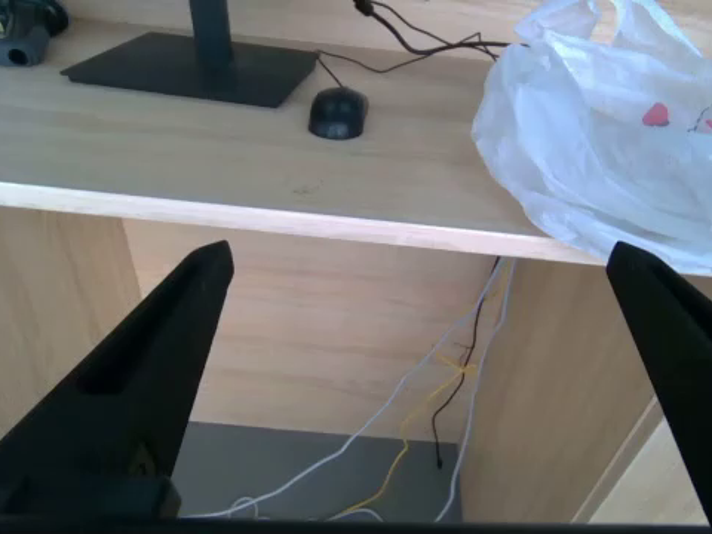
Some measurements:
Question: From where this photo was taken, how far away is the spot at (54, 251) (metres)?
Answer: Maybe 0.708 m.

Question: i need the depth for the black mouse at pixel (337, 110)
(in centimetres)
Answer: It's 41.8 cm away.

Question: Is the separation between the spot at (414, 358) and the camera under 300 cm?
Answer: Yes

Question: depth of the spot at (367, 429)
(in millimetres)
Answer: 1164 mm, roughly.

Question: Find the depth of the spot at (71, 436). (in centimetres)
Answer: Roughly 7.3 cm from the viewpoint.

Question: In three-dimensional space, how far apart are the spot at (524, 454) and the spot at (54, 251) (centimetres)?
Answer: 74.4 cm

